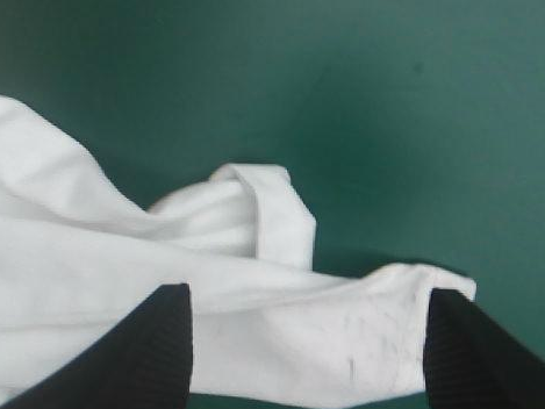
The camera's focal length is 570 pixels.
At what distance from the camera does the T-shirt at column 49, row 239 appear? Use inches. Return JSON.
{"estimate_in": 9.4}
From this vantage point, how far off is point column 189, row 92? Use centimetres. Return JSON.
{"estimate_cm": 22.4}
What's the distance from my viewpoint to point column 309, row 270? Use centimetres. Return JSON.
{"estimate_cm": 22.6}
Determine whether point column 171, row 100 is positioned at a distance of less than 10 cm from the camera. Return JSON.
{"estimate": false}
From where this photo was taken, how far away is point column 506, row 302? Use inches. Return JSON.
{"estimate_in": 9.1}
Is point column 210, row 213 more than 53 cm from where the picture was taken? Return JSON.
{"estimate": false}
